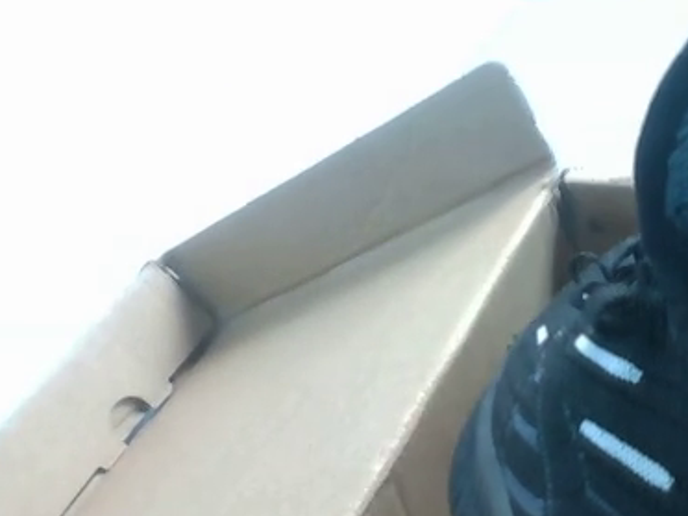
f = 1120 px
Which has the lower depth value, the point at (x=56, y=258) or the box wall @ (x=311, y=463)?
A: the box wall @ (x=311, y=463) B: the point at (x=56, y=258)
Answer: A: the box wall @ (x=311, y=463)
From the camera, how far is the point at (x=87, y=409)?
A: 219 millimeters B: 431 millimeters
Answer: B: 431 millimeters
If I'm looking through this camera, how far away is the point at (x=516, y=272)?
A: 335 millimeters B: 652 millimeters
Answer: A: 335 millimeters
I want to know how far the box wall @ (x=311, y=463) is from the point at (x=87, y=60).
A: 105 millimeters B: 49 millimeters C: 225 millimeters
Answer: C: 225 millimeters
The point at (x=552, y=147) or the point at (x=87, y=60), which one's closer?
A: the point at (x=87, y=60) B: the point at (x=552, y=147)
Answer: B: the point at (x=552, y=147)
